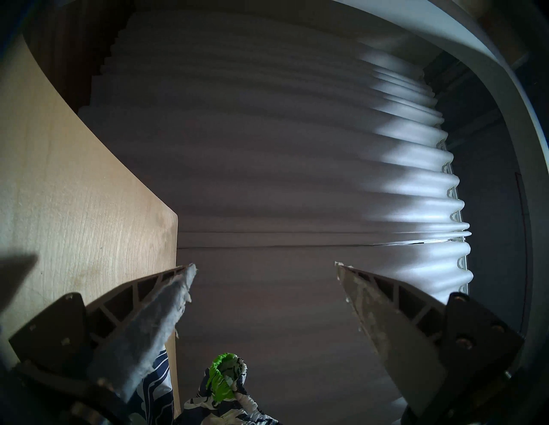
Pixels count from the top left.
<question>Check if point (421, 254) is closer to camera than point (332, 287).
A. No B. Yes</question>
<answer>A</answer>
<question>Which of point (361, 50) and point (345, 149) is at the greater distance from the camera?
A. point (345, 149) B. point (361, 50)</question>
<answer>B</answer>
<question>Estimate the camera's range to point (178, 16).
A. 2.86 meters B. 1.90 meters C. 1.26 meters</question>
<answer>C</answer>
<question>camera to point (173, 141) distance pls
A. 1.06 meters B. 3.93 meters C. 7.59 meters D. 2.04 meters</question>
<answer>A</answer>
